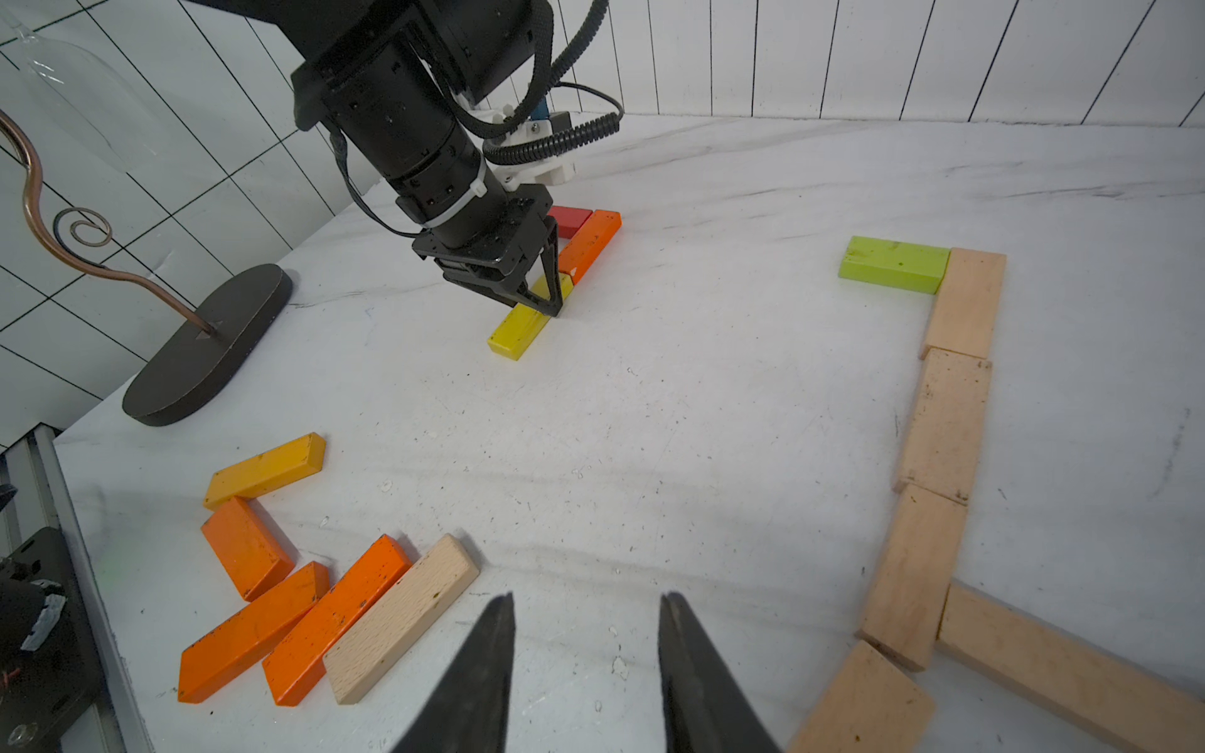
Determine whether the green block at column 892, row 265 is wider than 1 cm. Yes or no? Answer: Yes.
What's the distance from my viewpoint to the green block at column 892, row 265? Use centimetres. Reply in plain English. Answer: Depth: 29.5 cm.
